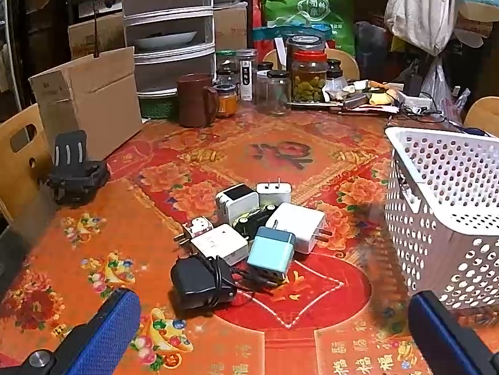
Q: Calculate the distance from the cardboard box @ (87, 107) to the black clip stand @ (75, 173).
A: approx. 14.4 cm
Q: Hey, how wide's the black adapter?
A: approx. 5.8 cm
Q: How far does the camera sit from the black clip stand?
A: approx. 43.7 cm
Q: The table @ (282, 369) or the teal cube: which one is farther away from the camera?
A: the teal cube
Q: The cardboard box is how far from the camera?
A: approx. 49.5 cm
